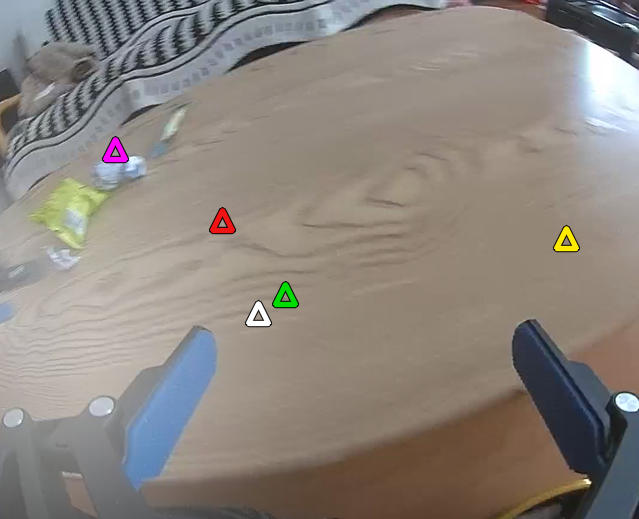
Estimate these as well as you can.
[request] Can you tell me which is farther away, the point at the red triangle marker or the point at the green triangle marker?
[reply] The point at the red triangle marker
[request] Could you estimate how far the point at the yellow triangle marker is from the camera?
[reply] Around 18.1 centimetres
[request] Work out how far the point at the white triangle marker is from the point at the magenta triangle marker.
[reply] Around 44.0 centimetres
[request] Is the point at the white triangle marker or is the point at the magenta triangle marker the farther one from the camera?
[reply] The point at the magenta triangle marker
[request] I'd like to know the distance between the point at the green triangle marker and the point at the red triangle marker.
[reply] Around 10.0 centimetres
